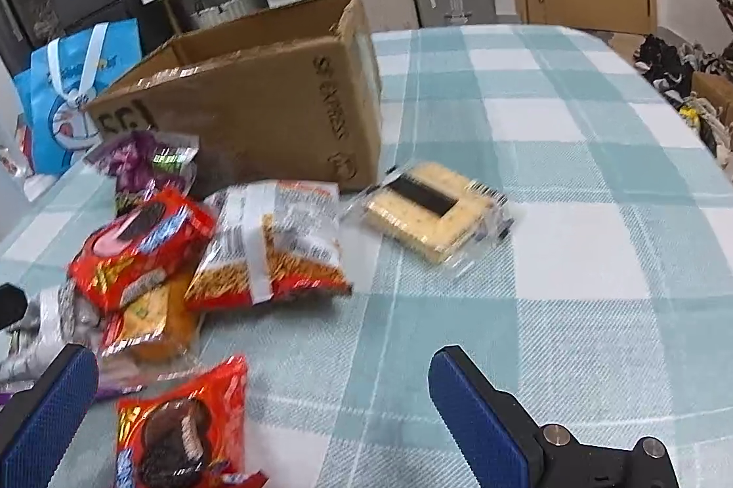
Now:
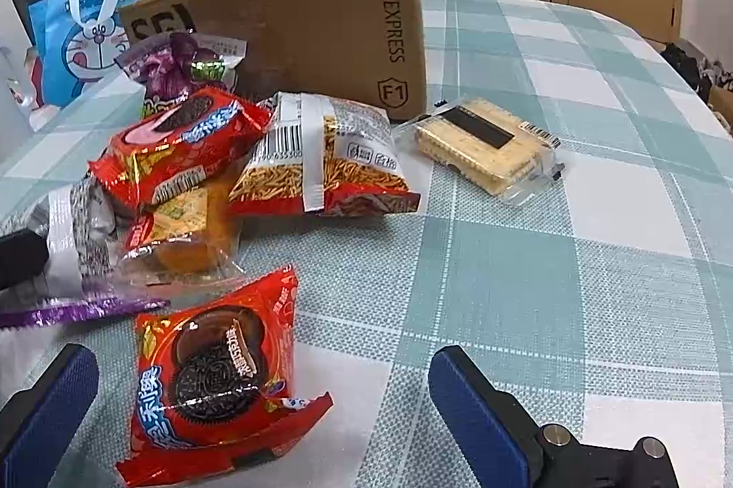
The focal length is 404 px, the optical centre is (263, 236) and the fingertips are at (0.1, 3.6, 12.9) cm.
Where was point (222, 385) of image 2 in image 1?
[177, 465]
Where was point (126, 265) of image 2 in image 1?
[104, 359]
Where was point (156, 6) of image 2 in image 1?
[118, 102]
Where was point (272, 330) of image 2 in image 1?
[219, 417]
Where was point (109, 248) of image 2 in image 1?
[93, 341]
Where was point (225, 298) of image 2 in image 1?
[181, 389]
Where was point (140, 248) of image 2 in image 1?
[113, 347]
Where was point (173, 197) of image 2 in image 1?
[140, 296]
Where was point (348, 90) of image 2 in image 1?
[300, 168]
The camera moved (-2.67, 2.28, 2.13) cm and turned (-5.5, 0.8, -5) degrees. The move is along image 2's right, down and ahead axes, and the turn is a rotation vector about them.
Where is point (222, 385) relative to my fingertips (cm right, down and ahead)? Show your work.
Same point in image 1: (177, 465)
Lens distortion: too large to triangulate
Depth by eye ≈ 10.4 cm
Right of the camera ≈ -1.1 cm
Down from the camera ≈ 4.1 cm
Offset = (right, down, depth) - fingertips = (-1.1, 4.1, 10.4) - (0.1, 3.6, 12.9) = (-1.2, 0.5, -2.5) cm
Between the fingers? maybe
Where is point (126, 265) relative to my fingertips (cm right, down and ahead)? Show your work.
Same point in image 1: (104, 359)
Lens distortion: too large to triangulate
Depth by eye ≈ 15.6 cm
Right of the camera ≈ -5.5 cm
Down from the camera ≈ 1.2 cm
Offset = (right, down, depth) - fingertips = (-5.5, 1.2, 15.6) - (0.1, 3.6, 12.9) = (-5.6, -2.4, 2.7) cm
Between the fingers? no
